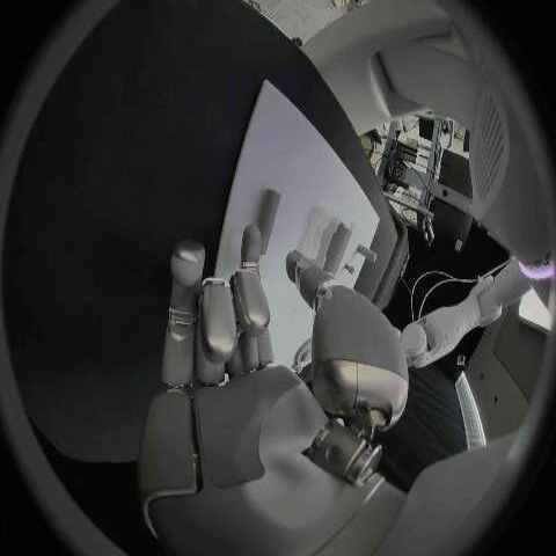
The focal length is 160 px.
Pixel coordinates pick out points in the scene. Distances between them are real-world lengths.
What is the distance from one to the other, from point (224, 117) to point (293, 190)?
0.09 m

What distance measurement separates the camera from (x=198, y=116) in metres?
0.09

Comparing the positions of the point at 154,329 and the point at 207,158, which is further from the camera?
the point at 154,329

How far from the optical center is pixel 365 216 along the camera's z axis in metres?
0.28

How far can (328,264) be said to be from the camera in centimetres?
22.3

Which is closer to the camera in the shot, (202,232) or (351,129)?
(202,232)

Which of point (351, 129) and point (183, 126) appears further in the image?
point (351, 129)

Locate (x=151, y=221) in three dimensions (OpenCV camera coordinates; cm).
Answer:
(-9.6, -3.5, 9.7)

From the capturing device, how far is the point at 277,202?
13.5cm

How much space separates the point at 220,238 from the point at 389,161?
1328 millimetres

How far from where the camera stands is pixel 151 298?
11.8cm

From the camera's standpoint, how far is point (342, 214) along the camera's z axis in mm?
228

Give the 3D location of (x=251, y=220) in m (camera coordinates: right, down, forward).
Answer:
(-0.021, -0.044, 0.146)

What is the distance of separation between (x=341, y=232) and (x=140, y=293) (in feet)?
0.80

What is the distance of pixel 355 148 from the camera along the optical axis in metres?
0.19

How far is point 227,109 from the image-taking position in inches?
3.71

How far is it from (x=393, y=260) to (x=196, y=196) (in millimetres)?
1149
